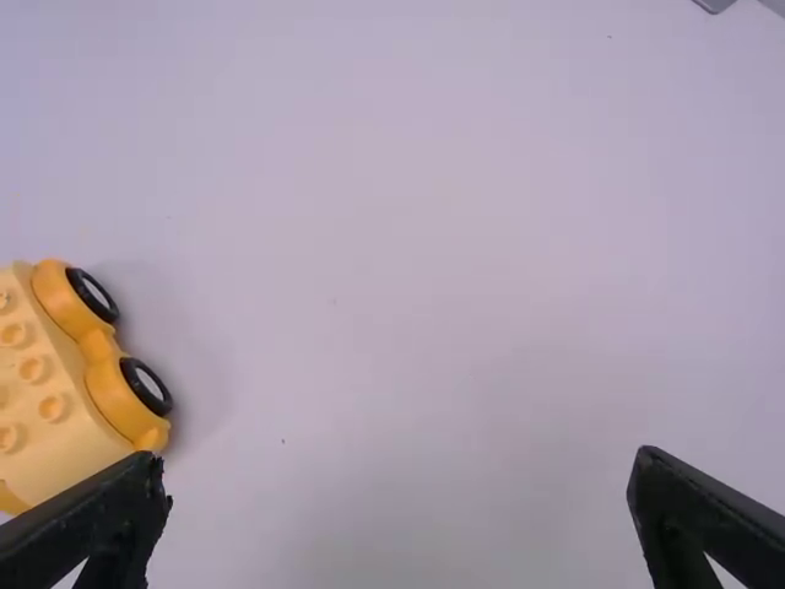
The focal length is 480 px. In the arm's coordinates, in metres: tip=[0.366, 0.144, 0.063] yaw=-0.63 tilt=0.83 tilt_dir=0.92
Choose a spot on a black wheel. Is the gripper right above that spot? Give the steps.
Black wheel: at (145, 383)
Where the gripper would land: (393, 484)
Offset right in the picture ≈ -0.095 m
Offset up in the picture ≈ 0.036 m
Picture right, in the arm's axes = (cos(yaw), sin(yaw)) = (cos(-0.63), sin(-0.63)) = (0.808, -0.589)
Picture up, in the arm's axes = (-sin(yaw), cos(yaw)) = (0.589, 0.808)
Move = offset right · picture right + offset up · picture up = -0.095 · (0.808, -0.589) + 0.036 · (0.589, 0.808) = (-0.056, 0.085) m
Goal = tip + move = (0.366, 0.144) + (-0.056, 0.085) = (0.310, 0.229) m
Length of the move = √((-0.056)² + 0.085²) = 0.102 m
Lined up (within 0.02 m)? 0.102 ≥ 0.02, so no
